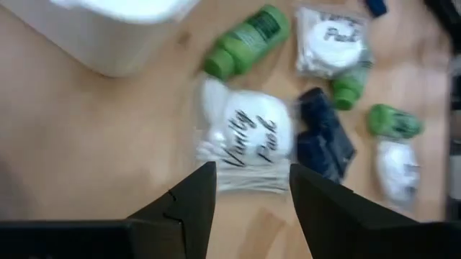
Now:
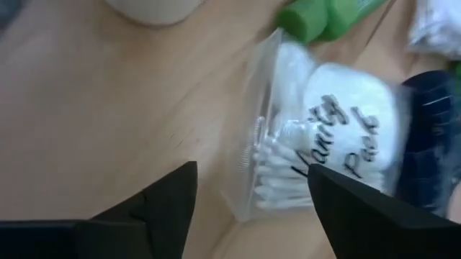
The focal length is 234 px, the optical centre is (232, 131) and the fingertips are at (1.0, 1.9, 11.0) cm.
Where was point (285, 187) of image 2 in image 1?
[223, 175]
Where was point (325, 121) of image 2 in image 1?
[241, 127]
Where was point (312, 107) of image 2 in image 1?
[231, 119]
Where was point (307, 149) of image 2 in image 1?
[232, 147]
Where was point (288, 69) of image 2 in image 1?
[212, 97]
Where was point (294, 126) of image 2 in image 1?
[221, 133]
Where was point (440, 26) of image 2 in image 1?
[311, 59]
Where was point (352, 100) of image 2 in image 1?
[257, 112]
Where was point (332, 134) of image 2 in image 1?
[246, 135]
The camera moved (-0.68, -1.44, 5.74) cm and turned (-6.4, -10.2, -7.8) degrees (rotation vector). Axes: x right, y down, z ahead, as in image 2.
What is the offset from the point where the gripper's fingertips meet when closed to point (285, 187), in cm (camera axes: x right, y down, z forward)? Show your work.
In image 1: (223, 175)
Lens distortion: small
With the camera's turn undone = (223, 175) rotated by (6.4, 10.2, 7.8) degrees = (261, 150)
Parallax in y = 150 − 187 = -37 px
Pixels from centre = 150 − 131 = 19 px
Depth = (focal length × move down − pixels from centre × move ahead) / parallax = (234 × (-1.44) − 19 × 5.74) / (-37) = (-336.96 − 109.06) / (-37) = -446.02 / (-37) = 12.1 cm
Right of the camera = (x − centre x) × depth / focal length = (285 − 232) × 12.1 / 234 = 2.7 cm
Down from the camera = (y − centre y) × depth / focal length = (187 − 131) × 12.1 / 234 = 2.9 cm
Offset = (right, down, depth) − fingertips = (2.7, 2.9, 12.1) − (1.0, 1.9, 11.0) = (1.7, 1.0, 1.1) cm
Between the fingers? maybe
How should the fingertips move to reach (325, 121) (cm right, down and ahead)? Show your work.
In image 1: (241, 127)
Lens distortion: small
With the camera's turn undone = (241, 127) rotated by (6.4, 10.2, 7.8) degrees = (286, 105)
Parallax in x = 286 − 325 = -39 px
Pixels from centre = 286 − 232 = 54 px
Depth = (focal length × move right − pixels from centre × move ahead) / parallax = (234 × (-0.68) − 54 × 5.74) / (-39) = (-159.12 − 309.96) / (-39) = -469.08 / (-39) = 12.0 cm
Right of the camera = (x − centre x) × depth / focal length = (325 − 232) × 12.0 / 234 = 4.8 cm
Down from the camera = (y − centre y) × depth / focal length = (121 − 131) × 12.0 / 234 = -0.5 cm
Offset = (right, down, depth) − fingertips = (4.8, -0.5, 12.0) − (1.0, 1.9, 11.0) = (3.8, -2.4, 1.0) cm
Between the fingers? no
